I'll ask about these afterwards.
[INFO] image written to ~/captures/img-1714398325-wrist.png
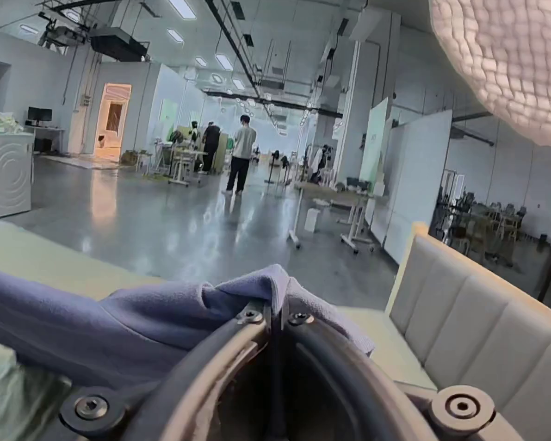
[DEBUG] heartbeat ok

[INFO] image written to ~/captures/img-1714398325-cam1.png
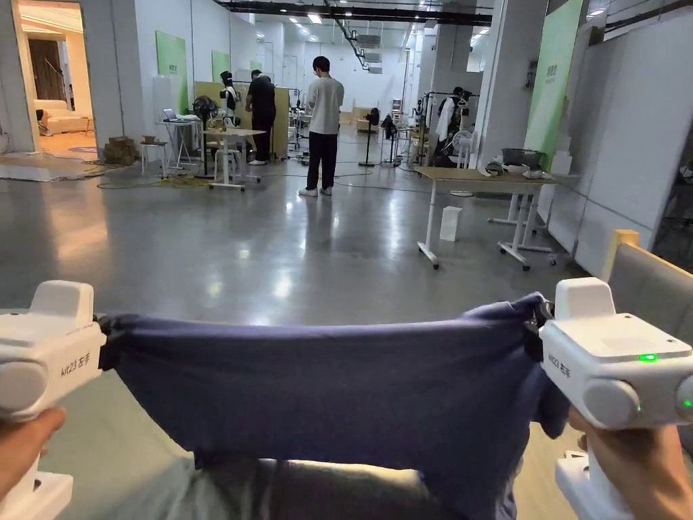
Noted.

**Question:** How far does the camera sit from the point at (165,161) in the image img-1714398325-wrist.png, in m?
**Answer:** The point at (165,161) in the image img-1714398325-wrist.png appears at a camera distance of 6.08 meters.

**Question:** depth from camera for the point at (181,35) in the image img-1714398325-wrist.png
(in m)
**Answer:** The z-distance from the camera to the point at (181,35) in the image img-1714398325-wrist.png is 5.77 meters.

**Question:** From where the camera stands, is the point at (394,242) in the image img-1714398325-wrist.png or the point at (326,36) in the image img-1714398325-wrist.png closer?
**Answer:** Between the point at (326,36) in the image img-1714398325-wrist.png and the point at (394,242) in the image img-1714398325-wrist.png, the nearer to the camera turns out to be the point at (394,242) in the image img-1714398325-wrist.png.

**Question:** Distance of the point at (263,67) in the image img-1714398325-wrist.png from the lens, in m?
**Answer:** The point at (263,67) in the image img-1714398325-wrist.png appears at a camera distance of 6.91 meters.

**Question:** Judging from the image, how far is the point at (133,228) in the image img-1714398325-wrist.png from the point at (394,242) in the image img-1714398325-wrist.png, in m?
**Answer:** From the point at (133,228) in the image img-1714398325-wrist.png to the point at (394,242) in the image img-1714398325-wrist.png it is 3.01 meters.

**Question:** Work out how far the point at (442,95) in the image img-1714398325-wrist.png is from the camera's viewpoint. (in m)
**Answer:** The point at (442,95) in the image img-1714398325-wrist.png has a depth from the camera of 6.10 meters.

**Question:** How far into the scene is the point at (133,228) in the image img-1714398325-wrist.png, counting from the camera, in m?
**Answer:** The camera is separated from the point at (133,228) in the image img-1714398325-wrist.png by 2.59 meters.

